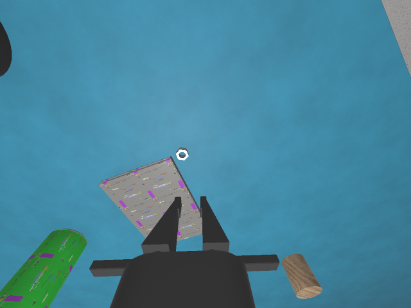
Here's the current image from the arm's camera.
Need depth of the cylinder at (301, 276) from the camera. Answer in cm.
I'd estimate 35.2cm.
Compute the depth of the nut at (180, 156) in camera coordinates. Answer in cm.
Roughly 24.1cm.
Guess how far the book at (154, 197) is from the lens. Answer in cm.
Estimated at 26.9cm.
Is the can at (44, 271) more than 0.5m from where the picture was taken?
No.
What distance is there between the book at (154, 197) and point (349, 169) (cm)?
It's about 33.5cm.
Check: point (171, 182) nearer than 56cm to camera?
Yes.
